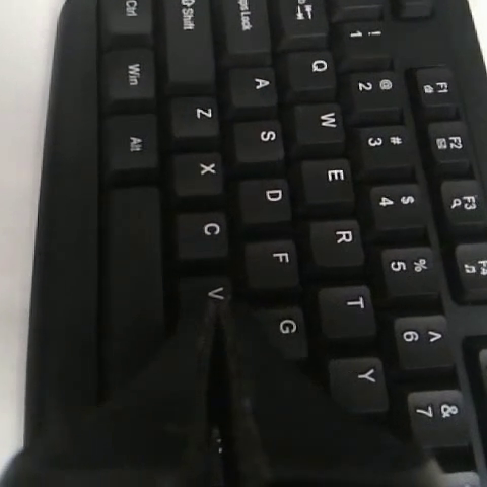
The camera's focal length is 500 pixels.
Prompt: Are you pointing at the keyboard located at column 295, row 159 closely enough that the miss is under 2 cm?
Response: no

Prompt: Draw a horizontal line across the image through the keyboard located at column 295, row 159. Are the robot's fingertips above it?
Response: no

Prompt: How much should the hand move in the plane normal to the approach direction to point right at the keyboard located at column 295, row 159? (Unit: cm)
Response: right by 2.5 cm; up by 3.9 cm

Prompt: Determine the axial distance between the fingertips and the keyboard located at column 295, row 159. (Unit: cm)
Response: 4.8 cm

